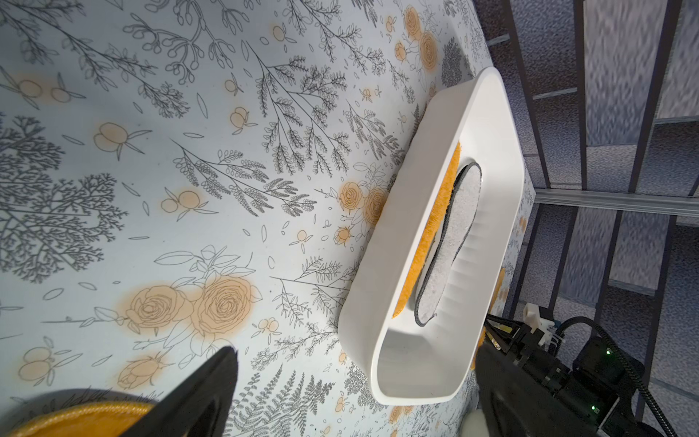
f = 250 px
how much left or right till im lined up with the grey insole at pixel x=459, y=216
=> 165 mm right
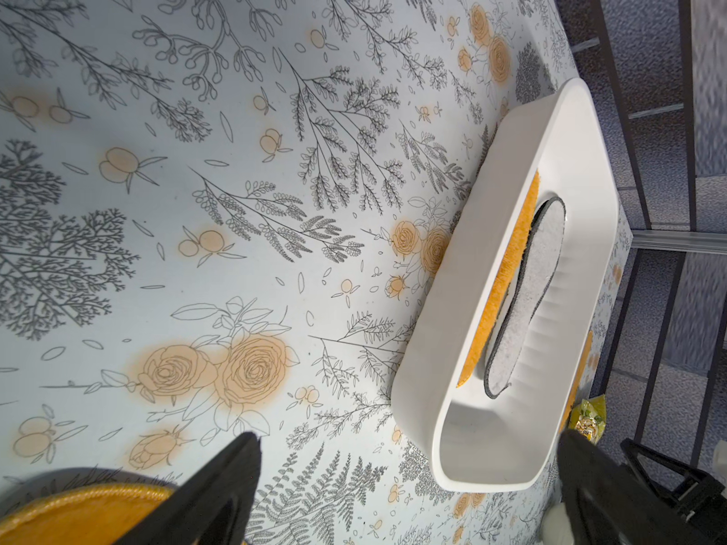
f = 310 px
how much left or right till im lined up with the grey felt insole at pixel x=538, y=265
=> 167 mm right
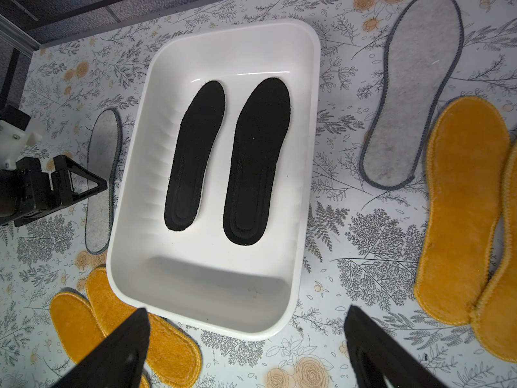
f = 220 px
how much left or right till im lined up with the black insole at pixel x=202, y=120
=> 70 mm left
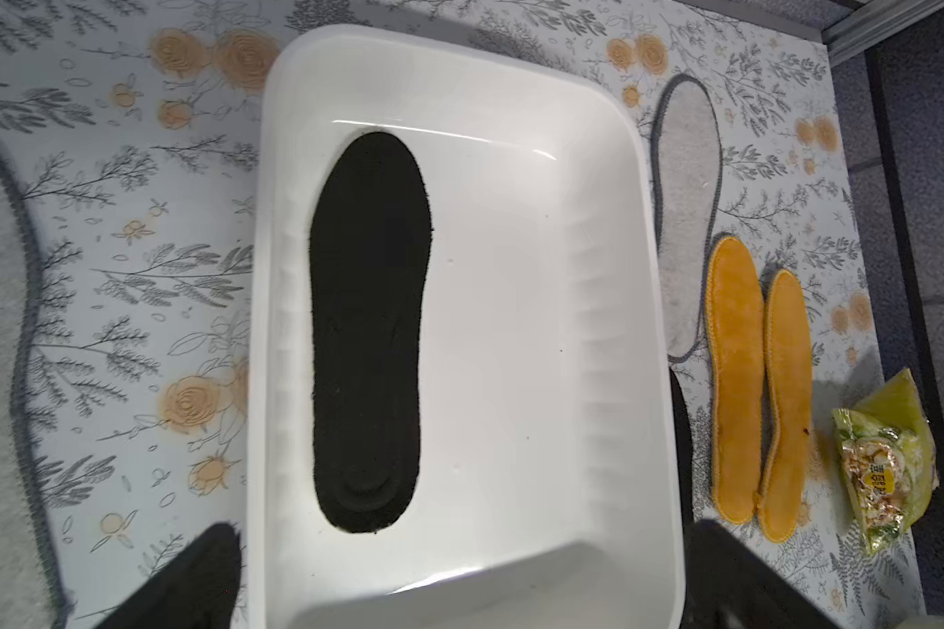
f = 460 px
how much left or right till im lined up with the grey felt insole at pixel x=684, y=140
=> 214 mm right
